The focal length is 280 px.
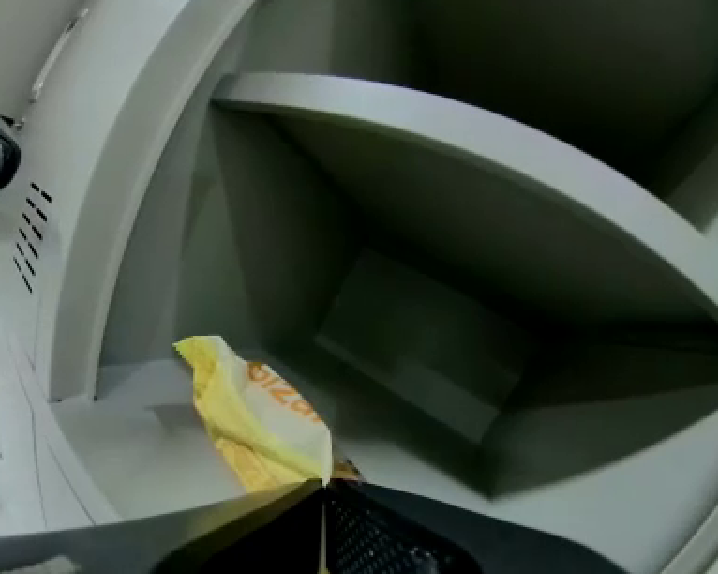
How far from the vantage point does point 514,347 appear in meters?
0.395

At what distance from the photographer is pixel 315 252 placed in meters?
0.357

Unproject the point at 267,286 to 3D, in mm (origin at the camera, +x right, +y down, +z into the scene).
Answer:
(-98, -3, 295)

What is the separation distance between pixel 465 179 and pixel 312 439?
0.144m

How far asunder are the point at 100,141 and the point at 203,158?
7.8 cm

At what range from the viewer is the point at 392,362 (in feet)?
1.460

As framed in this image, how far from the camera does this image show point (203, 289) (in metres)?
0.214

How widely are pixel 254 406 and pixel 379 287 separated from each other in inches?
14.44

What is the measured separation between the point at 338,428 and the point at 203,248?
0.652ft

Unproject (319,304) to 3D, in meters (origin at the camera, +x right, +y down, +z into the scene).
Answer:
(-0.061, 0.027, 0.441)

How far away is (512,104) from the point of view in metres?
0.334

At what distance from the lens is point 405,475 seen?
0.221 m

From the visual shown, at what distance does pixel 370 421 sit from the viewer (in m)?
0.296

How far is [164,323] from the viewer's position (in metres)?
0.187

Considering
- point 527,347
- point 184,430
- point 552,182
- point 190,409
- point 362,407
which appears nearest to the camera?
point 552,182

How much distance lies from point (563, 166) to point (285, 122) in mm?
167

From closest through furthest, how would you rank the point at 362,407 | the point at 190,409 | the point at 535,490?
the point at 190,409 < the point at 535,490 < the point at 362,407

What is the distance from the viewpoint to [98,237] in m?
0.102

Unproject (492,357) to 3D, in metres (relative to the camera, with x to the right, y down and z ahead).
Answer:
(0.203, 0.100, 0.401)

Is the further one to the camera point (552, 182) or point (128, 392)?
point (128, 392)

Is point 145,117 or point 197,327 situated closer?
point 145,117

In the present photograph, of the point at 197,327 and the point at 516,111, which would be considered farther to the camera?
the point at 516,111

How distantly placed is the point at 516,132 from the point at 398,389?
404mm
